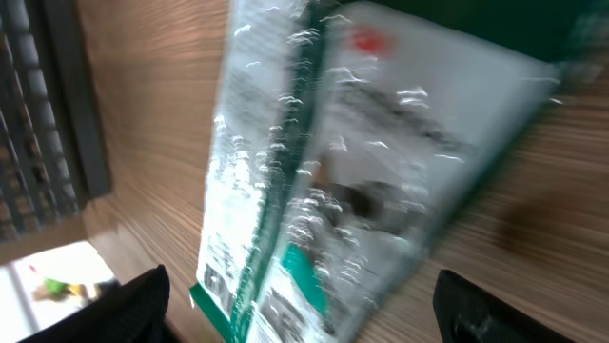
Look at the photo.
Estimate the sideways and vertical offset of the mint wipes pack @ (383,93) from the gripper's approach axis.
right 3.1 cm; up 4.9 cm
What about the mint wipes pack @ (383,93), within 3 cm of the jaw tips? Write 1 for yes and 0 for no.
0
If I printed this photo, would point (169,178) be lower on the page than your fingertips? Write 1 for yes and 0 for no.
0
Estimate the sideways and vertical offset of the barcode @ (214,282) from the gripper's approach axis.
left 7.7 cm; down 13.0 cm
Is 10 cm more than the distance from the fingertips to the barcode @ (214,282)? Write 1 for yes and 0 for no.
0
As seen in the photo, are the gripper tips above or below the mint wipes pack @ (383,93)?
below
